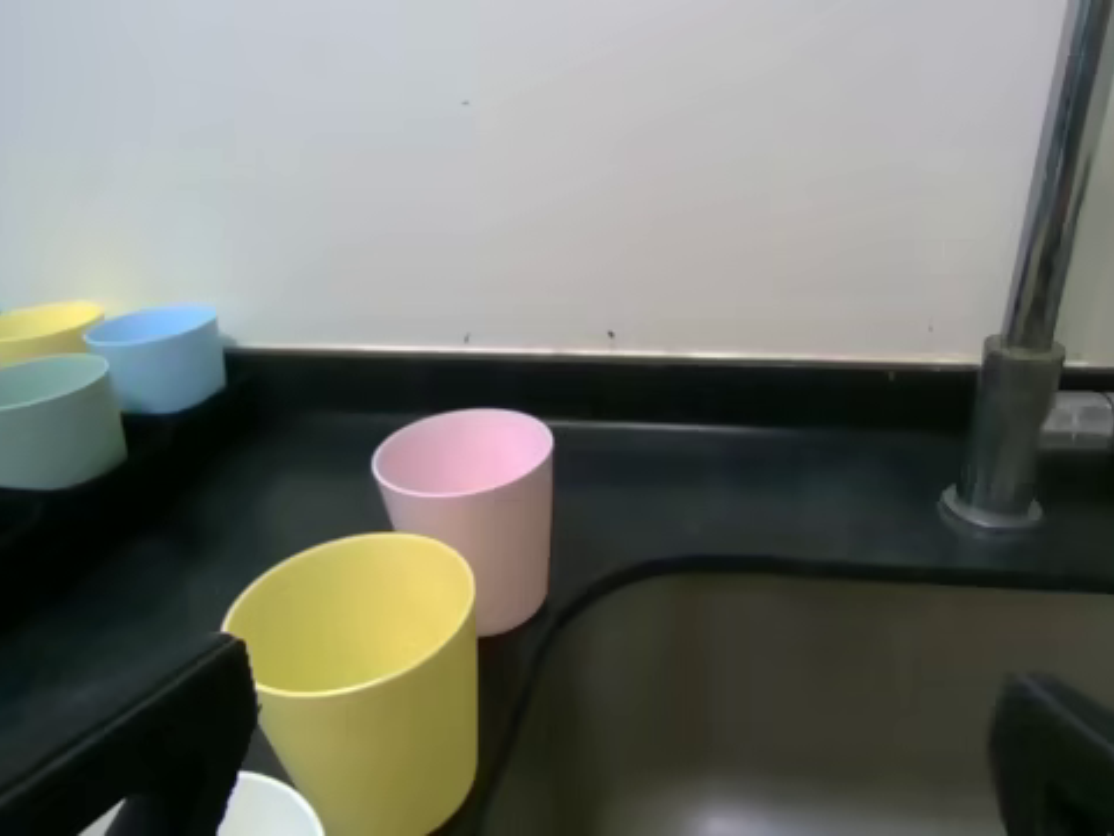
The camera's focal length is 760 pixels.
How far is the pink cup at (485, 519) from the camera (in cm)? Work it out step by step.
True size ≈ 10.0 cm
Edge pixels: (448, 413), (521, 621)
Apparent size = √((521 − 448)² + (621 − 413)²) = 220 px
Distance from the camera = focal length × true size ÷ apparent size = 760 × 10.0 ÷ 220 = 34.5 cm
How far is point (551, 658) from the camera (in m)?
0.329
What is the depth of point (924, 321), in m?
0.473
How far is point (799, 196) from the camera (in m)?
0.451
